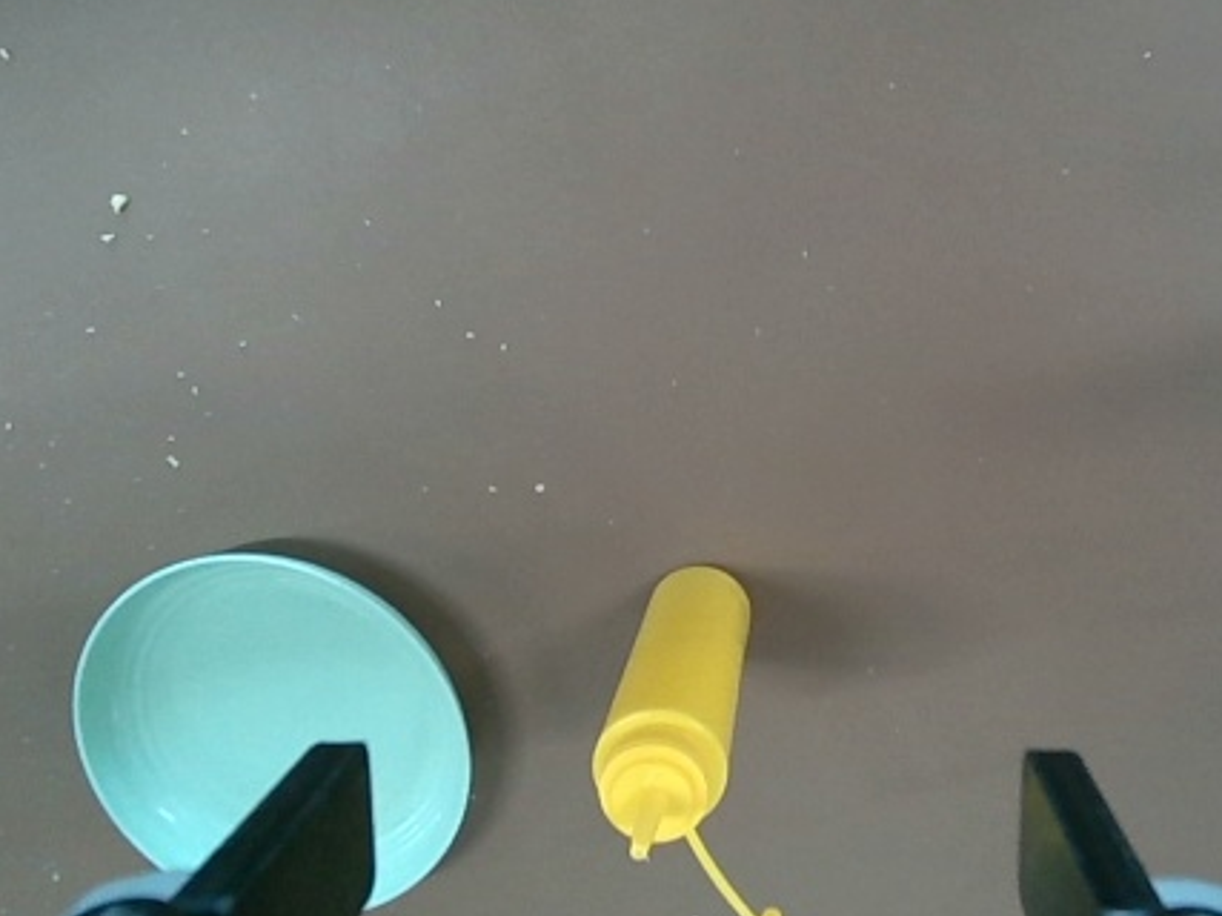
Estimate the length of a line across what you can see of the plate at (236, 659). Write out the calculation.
True size ~ 19.7 cm
Edges: (76, 687), (471, 757)
Apparent size = sqrt((471 - 76)**2 + (757 - 687)**2) = 401 px
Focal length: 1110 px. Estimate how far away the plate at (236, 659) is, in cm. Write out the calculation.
Distance = focal length * true size / apparent size = 1110 * 19.7 / 401 = 54.5 cm
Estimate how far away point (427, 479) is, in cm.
51.8
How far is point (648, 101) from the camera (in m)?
0.467
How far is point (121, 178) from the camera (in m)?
0.494
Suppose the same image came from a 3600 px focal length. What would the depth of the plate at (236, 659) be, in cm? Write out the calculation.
Distance = focal length * true size / apparent size = 3600 * 19.7 / 401 = 176.9 cm
